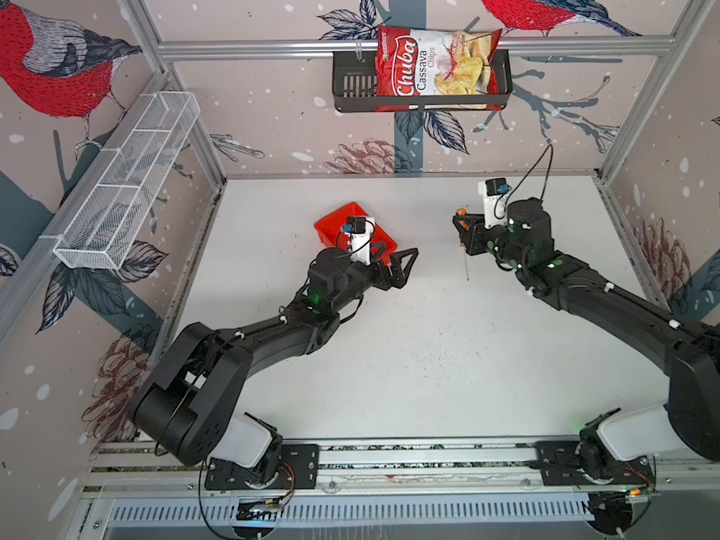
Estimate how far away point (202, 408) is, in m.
0.44
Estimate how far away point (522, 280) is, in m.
0.66
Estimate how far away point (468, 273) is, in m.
0.85
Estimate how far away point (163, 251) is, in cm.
99.8
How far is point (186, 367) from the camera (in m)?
0.49
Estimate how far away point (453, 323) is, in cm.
92.9
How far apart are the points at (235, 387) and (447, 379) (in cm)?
51.8
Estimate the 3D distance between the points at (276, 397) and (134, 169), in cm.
55.3
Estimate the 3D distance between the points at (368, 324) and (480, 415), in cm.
30.2
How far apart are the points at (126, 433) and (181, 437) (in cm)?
57.1
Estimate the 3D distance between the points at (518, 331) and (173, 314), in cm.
83.2
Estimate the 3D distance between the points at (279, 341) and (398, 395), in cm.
38.4
